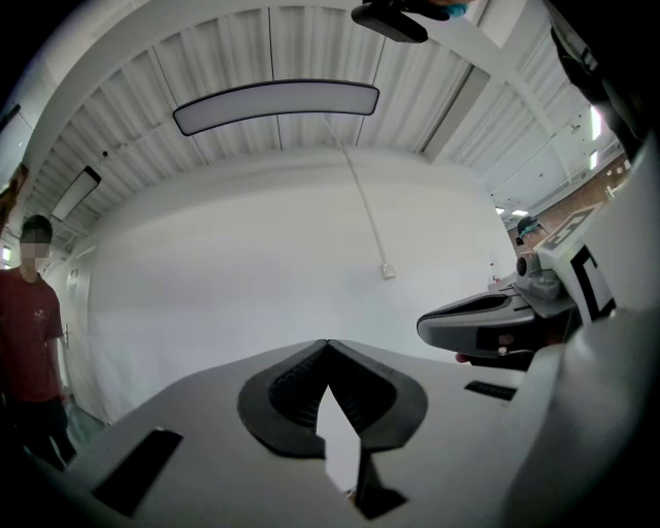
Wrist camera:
Would you say the surface at (360, 162) or the surface at (221, 344) is farther from the camera?
Answer: The surface at (360, 162).
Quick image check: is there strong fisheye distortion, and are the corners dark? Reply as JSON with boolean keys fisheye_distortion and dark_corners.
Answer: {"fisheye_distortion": true, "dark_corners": true}
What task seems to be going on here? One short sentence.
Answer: No clear task is visible; the gripper is just facing a blank white wall with people nearby.
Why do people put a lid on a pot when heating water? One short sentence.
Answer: It traps heat so the water boils faster.
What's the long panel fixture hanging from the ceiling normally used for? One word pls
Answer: Lighting
